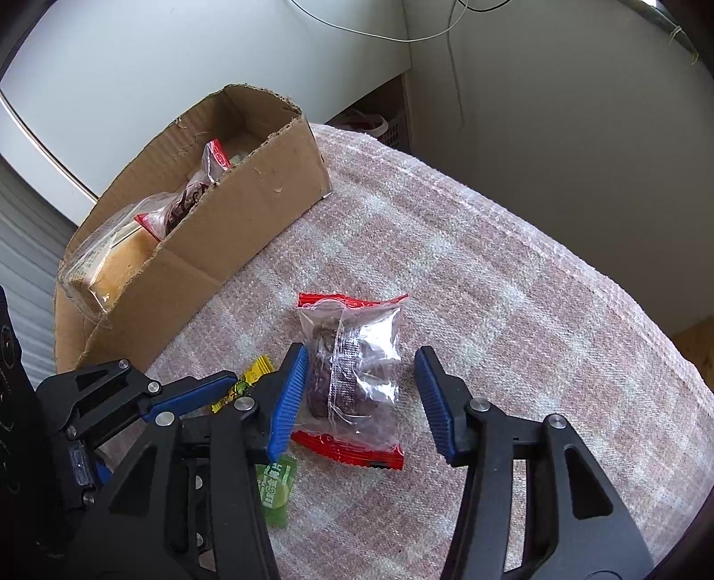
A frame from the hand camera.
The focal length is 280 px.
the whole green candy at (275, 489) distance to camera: 106 mm
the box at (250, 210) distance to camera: 138 mm
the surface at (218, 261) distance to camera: 145 mm
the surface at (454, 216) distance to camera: 150 mm
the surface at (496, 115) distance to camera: 421 mm
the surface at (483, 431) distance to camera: 62 mm
